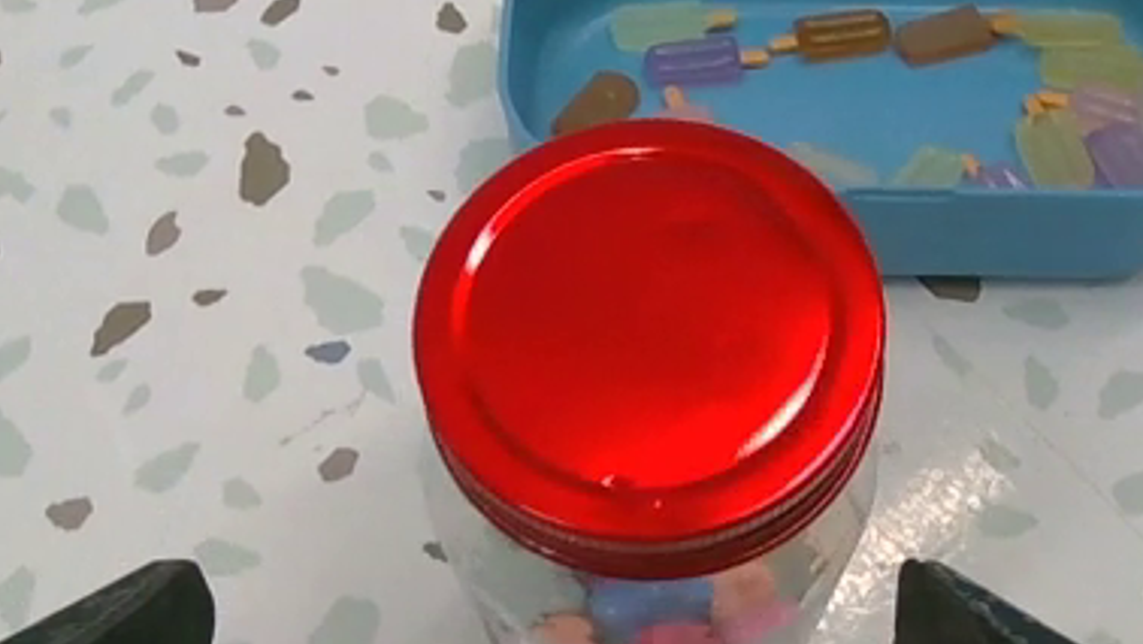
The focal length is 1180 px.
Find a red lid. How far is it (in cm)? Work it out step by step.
Location: (648, 322)
Edge pixels: (415, 349), (881, 349)
Apparent size = 881 − 415 = 466 px
Actual size ≈ 6.1 cm
Depth = focal length × actual size / apparent size = 1180 × 6.1 / 466 = 15.4 cm
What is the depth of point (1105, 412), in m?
0.290
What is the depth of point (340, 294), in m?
0.310
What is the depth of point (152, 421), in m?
0.295
